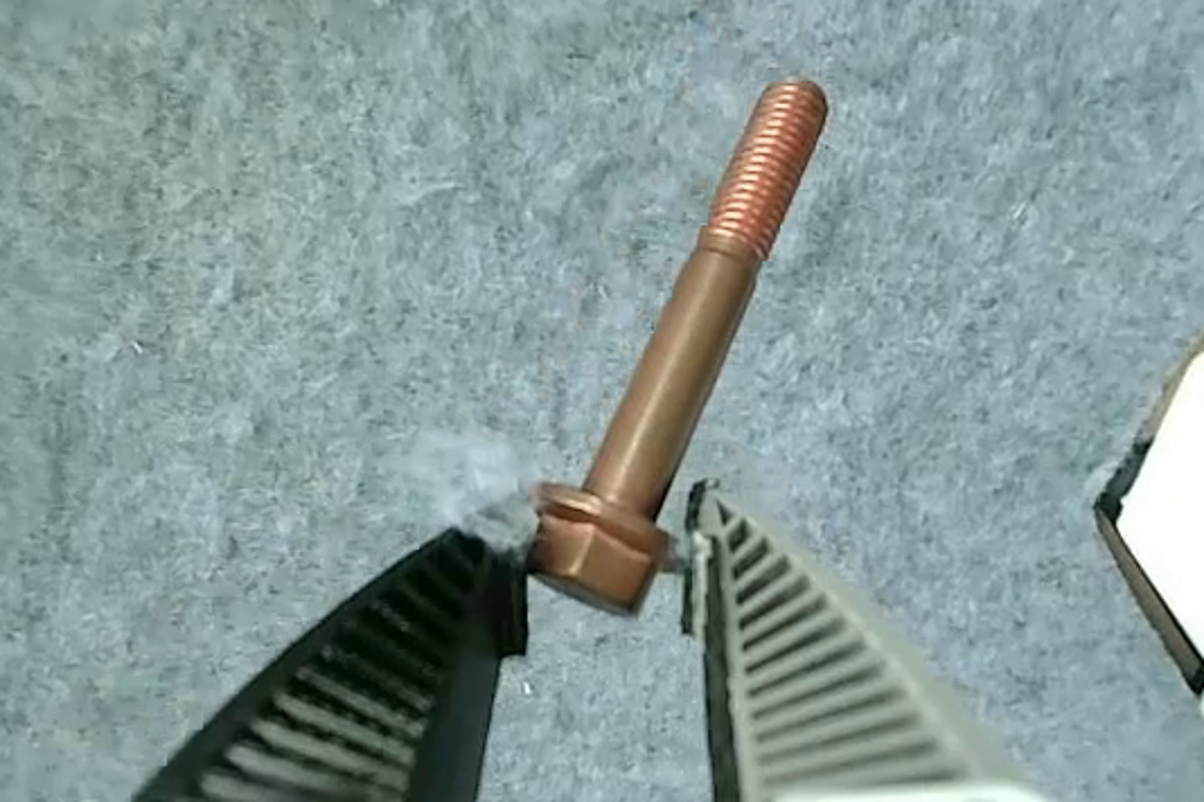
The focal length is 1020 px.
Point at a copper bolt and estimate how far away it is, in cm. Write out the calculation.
Pixel: (603, 548)
Endpoints: (575, 594), (746, 124)
Apparent span = sqrt((746 - 575)**2 + (594 - 124)**2) = 500 px
True span ~ 6.3 cm
Depth = focal length * true span / apparent span = 1020 * 6.3 / 500 = 12.9 cm
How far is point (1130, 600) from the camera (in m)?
0.227
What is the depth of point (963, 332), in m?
0.207
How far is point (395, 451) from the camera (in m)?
0.230
